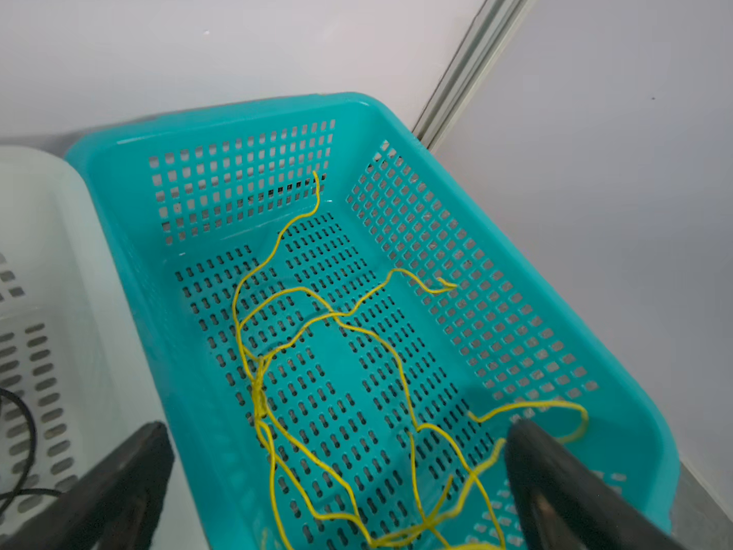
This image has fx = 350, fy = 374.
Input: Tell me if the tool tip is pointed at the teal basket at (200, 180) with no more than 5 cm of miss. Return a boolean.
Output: false
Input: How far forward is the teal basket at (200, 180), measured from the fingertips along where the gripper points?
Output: 19.9 cm
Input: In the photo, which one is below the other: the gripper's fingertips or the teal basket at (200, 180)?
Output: the gripper's fingertips
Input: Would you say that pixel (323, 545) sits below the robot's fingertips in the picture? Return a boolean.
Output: true
